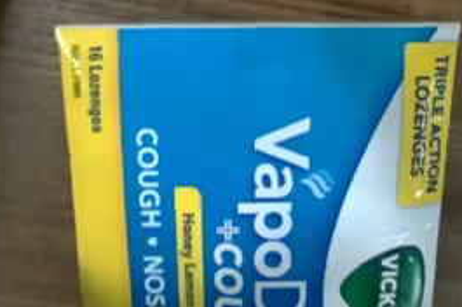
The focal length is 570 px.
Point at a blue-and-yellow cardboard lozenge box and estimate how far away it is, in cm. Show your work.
Pixel: (258, 131)
Endpoints: (77, 236), (436, 234)
Size in the image = √((436 − 77)² + (236 − 234)²) = 359 px
Actual size ≈ 7.6 cm
Depth = focal length × actual size ÷ size in the image = 570 × 7.6 ÷ 359 = 12.1 cm
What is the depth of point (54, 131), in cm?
14.4
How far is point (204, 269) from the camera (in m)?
0.121
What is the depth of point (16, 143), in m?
0.144
